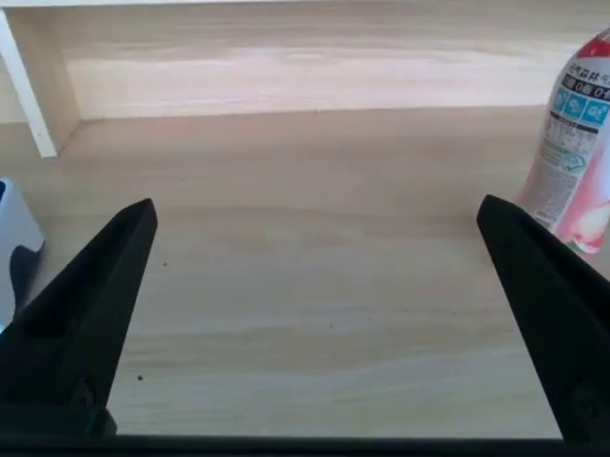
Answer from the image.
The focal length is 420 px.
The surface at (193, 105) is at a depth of 534 mm.
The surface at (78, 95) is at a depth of 509 mm.
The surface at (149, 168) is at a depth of 439 mm.
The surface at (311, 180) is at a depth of 428 mm.
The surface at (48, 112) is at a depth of 449 mm.
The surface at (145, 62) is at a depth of 493 mm.
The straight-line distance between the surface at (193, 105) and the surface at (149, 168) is 136 mm.
